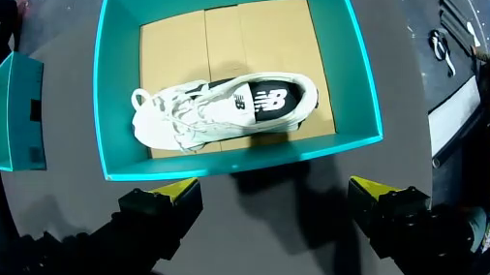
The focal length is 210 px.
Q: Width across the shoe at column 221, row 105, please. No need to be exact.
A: About 8 centimeters
